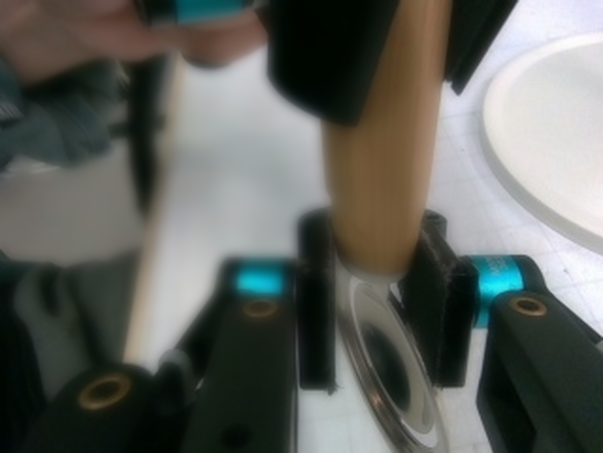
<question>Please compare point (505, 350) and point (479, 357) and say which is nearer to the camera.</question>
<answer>point (505, 350)</answer>
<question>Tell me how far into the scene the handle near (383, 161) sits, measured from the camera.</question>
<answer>7.4 centimeters</answer>
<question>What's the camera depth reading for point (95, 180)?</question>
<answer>134.2 centimeters</answer>
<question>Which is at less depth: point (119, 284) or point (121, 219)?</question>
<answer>point (119, 284)</answer>
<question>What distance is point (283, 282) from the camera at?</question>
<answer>8.1 centimeters</answer>
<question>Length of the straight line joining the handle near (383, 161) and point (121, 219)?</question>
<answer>124.9 centimeters</answer>
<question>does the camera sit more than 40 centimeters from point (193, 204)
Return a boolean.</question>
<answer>false</answer>
